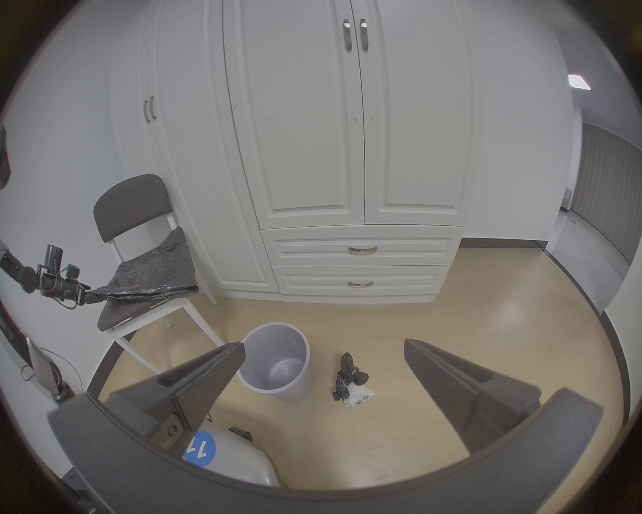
### i need the depth for the surface at (384, 119)
[cm]
Its depth is about 39.2 cm.

### Identify whichever of the surface at (198, 331) and the surface at (263, 200) lies farther from the camera.
I'd go with the surface at (198, 331).

### Say the depth of the surface at (424, 311). [cm]
The camera is 77.5 cm from the surface at (424, 311).

### Camera-to-surface at (434, 237) range in cm?
Its depth is about 58.3 cm.

### Compute the norm of the vector from the surface at (470, 303) to the surface at (263, 200). [cm]
approx 114.1 cm

### Which has more distance from the camera: the surface at (286, 375) or the surface at (470, 303)?
The surface at (470, 303).

